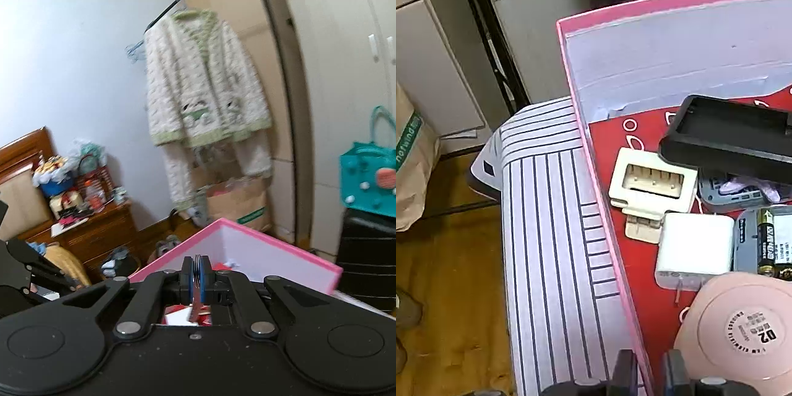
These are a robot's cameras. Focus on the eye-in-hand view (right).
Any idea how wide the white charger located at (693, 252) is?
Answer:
About 4.2 cm
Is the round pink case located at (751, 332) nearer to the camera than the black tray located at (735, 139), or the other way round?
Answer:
The round pink case
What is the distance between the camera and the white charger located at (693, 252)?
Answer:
About 26.0 cm
